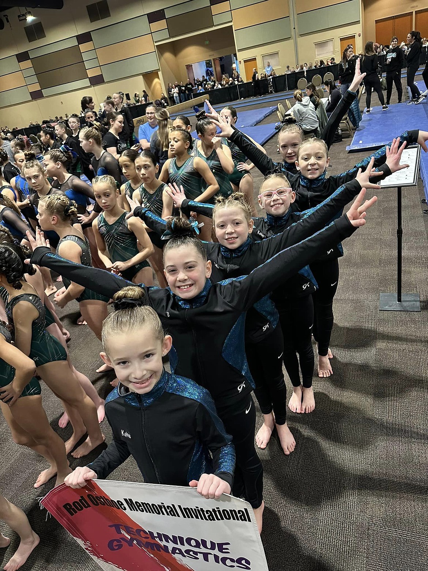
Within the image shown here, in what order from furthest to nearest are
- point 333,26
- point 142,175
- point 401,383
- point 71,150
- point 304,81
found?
point 333,26 → point 304,81 → point 71,150 → point 142,175 → point 401,383

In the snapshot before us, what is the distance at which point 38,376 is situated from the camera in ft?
11.6

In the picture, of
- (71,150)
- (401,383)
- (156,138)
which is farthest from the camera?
(71,150)

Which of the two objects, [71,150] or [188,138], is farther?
[71,150]

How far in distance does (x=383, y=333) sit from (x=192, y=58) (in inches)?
1091

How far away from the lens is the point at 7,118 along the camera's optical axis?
1107 inches

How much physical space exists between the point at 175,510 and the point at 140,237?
7.07 feet

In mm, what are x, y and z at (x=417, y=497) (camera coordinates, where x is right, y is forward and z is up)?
(1057, 1996, -1101)

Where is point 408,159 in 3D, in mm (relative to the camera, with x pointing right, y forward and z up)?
(1490, 2941, 966)

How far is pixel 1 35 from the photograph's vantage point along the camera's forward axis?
25.4 meters

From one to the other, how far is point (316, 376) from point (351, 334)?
576 mm

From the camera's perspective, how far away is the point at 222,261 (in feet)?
6.86

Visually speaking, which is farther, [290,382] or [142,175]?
[142,175]

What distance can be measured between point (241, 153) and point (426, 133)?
2648 mm

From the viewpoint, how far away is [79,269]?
1.90 meters

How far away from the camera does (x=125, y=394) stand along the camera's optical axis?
1.42m

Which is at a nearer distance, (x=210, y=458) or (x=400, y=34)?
(x=210, y=458)

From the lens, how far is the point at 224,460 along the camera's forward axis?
1.34 meters

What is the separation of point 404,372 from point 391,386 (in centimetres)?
19

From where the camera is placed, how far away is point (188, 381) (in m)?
1.45

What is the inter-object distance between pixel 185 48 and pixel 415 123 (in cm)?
2219

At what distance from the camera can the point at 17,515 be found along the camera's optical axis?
204cm

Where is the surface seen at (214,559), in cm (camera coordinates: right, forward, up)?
(0, 136, -97)
